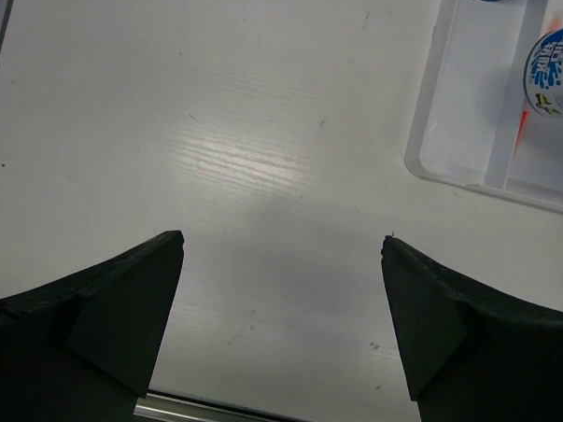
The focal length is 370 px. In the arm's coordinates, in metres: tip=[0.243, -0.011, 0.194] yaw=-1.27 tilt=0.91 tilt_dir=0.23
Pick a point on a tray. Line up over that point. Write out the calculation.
Tray: pixel (454, 160)
Going straight down, the gripper lands at: (272, 224)
Error right in the picture ≈ 0.167 m
Error up in the picture ≈ 0.060 m
Picture right, in the arm's axes = (cos(yaw), sin(yaw)) = (cos(-1.27), sin(-1.27)) = (0.296, -0.955)
Picture up, in the arm's axes = (-sin(yaw), cos(yaw)) = (0.955, 0.296)
Move = error right × picture right + error up × picture up = 0.167 × (0.296, -0.955) + 0.060 × (0.955, 0.296) = (0.107, -0.142) m
New position = tip + move = (0.243, -0.011) + (0.107, -0.142) = (0.350, -0.153) m
Distance to move = √(0.107² + (-0.142)²) = 0.178 m
Lined up before the move (within 0.02 m)? 0.178 ≥ 0.02, so no
